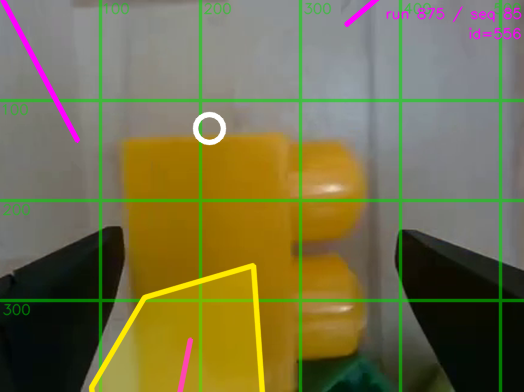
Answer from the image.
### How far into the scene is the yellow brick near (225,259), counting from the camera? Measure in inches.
3.7 inches.

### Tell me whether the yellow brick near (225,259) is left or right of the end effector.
Left.

